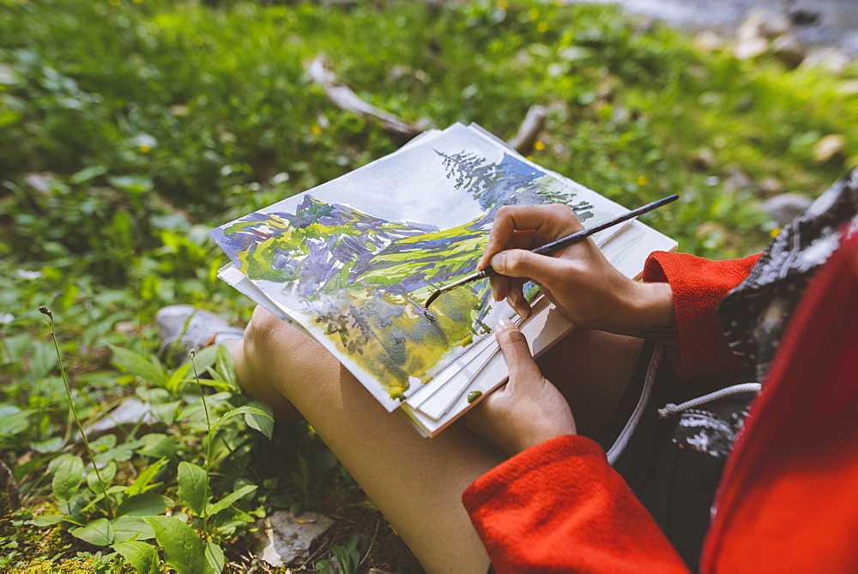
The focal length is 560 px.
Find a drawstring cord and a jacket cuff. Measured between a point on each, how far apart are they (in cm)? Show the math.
Drawstring cord: pixel (707, 398), depth ≈ 38.4 cm
Jacket cuff: pixel (698, 308), depth ≈ 41.2 cm
Offset in the image plane ≈ 6.1 cm
Depth offset = 41.2 − 38.4 = 2.8 cm
Total distance = √(offset in the image plane² + depth offset²) = √(6.1² + 2.8²) = 6.7 cm
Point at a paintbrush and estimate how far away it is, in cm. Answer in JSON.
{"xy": [558, 244], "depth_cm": 42.9}
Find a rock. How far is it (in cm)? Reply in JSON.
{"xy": [288, 536], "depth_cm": 51.1}
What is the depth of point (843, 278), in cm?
27.3
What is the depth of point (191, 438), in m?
0.576
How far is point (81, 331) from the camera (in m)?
0.692
